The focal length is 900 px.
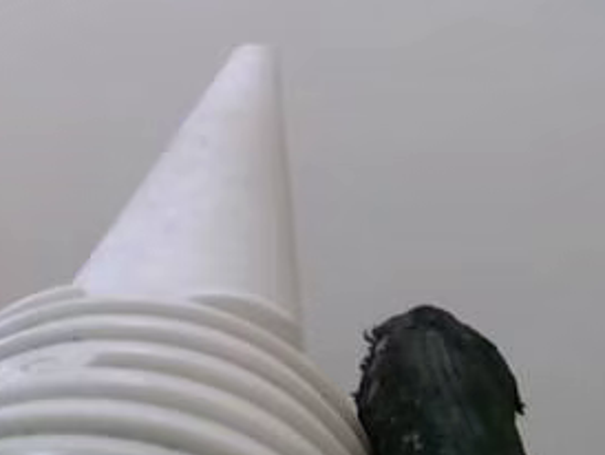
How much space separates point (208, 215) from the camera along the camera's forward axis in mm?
108

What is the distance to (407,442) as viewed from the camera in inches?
2.75

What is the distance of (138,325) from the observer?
0.237 ft

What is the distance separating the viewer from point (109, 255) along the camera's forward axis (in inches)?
4.05

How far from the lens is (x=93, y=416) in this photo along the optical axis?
2.38 inches

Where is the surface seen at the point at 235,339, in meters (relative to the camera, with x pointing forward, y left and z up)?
(0.076, 0.006, -0.009)

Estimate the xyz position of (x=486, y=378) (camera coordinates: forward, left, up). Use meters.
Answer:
(0.077, -0.016, -0.013)

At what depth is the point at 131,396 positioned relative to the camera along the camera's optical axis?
0.06 meters

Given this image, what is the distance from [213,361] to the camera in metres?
0.07

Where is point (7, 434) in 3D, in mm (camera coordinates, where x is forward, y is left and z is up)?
(61, 21, -14)

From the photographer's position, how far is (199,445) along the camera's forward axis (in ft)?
0.20

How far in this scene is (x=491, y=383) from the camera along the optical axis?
3.05 inches
